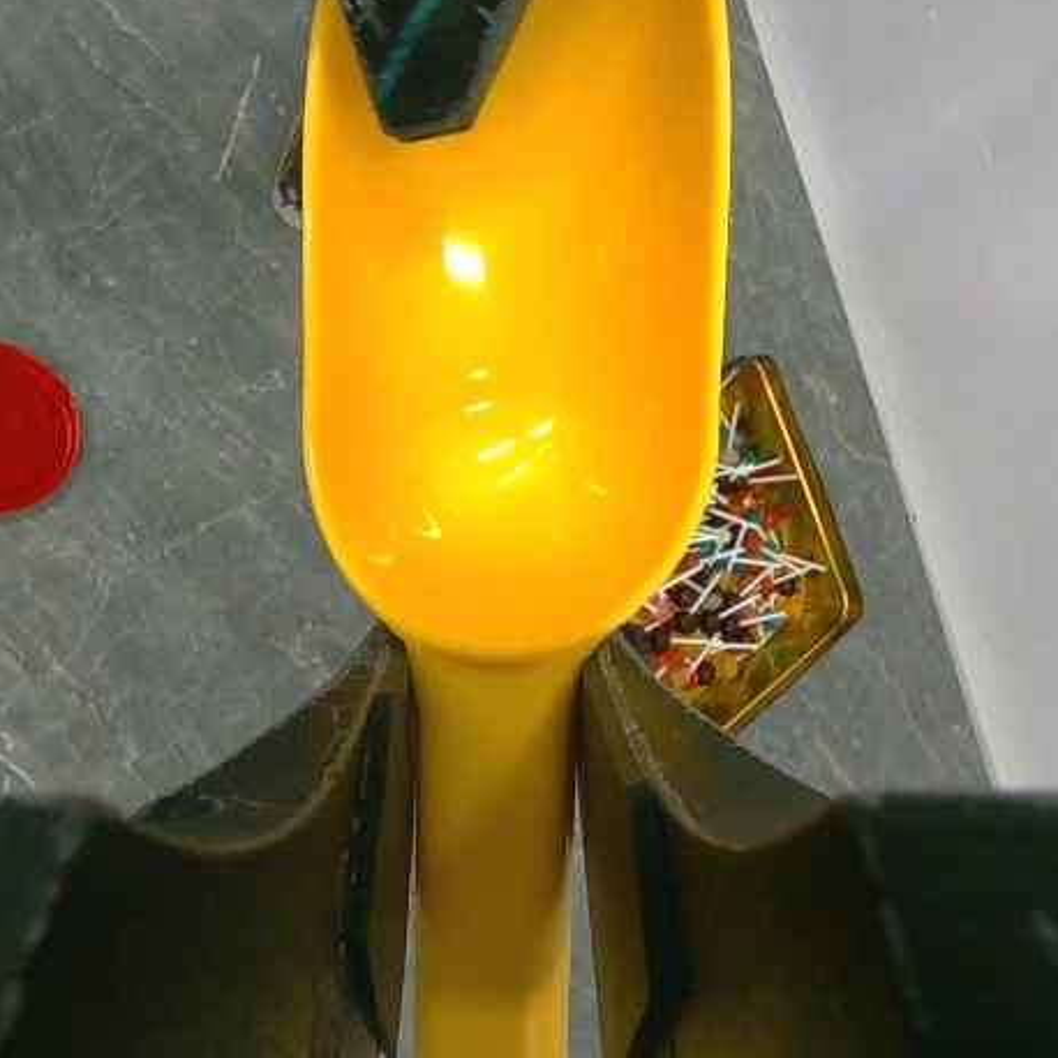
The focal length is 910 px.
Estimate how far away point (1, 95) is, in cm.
35.4
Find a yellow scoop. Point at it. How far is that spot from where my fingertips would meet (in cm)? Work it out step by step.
Where the fingertips would meet: at (499, 632), depth ≈ 14.9 cm
Yellow scoop: at (518, 273), depth ≈ 13.2 cm
Ahead = object depth - fingertip depth = 13.2 - 14.9 = -1.7 cm
Right of the fingertips ≈ 0.3 cm
Down from the fingertips ≈ -5.5 cm
Straight-line distance = sqrt(ahead^2 + right^2 + down^2) = sqrt((-1.7)^2 + 0.3^2 + (-5.5)^2) = 5.8 cm
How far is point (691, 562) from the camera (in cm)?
50.9
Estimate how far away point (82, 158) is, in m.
0.368
